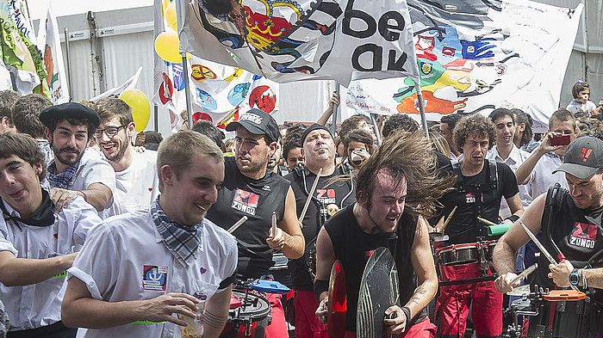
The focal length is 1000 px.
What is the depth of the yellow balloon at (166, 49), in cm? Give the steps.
Edge pixels: (169, 30), (169, 62)
True size ≈ 32.0 cm
Size in the image = 62 - 30 = 32 px
Depth = focal length · true size / size in the image = 1000 · 32.0 / 32 = 1000.0 cm
